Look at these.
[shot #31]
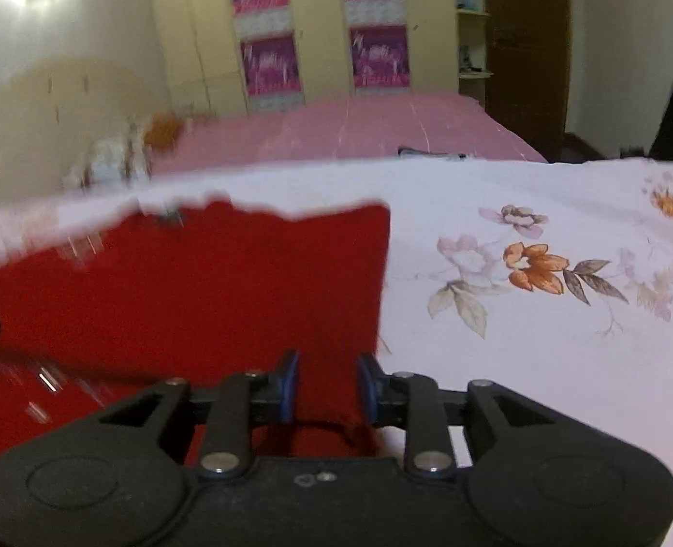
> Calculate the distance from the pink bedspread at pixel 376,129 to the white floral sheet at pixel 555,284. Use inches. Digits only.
45.8
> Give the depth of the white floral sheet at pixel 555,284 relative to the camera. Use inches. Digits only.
8.4
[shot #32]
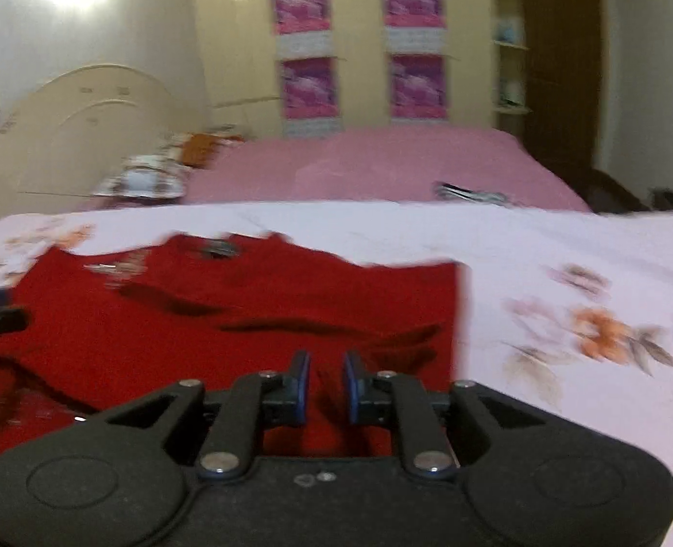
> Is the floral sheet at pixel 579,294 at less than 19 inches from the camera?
yes
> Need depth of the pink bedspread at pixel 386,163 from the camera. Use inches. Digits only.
49.5
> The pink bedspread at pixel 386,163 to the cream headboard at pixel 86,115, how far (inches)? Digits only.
53.3
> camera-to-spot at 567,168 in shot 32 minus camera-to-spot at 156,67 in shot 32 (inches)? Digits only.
35.0
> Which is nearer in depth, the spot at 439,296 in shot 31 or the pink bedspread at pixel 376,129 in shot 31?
spot at 439,296 in shot 31
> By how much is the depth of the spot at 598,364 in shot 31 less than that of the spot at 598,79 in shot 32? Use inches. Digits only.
77.6
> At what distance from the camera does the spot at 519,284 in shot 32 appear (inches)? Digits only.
10.4
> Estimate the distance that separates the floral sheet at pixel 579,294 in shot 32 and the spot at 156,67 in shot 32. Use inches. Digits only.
91.2
